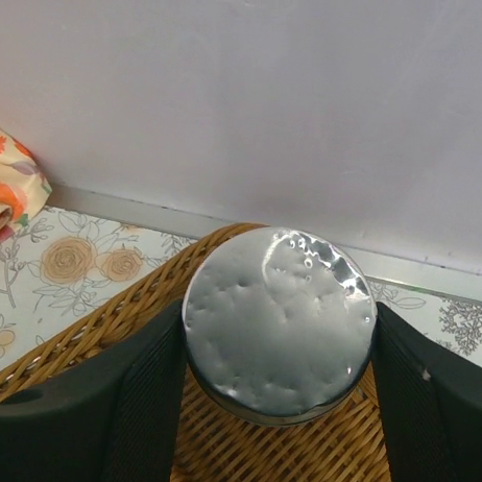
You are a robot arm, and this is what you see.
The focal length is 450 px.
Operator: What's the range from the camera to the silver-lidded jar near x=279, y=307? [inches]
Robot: 5.0 in.
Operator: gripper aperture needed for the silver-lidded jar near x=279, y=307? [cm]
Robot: 5.3 cm.
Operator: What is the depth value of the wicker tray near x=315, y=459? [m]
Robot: 0.252 m.
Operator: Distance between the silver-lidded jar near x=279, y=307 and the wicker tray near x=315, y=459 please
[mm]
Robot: 162 mm.
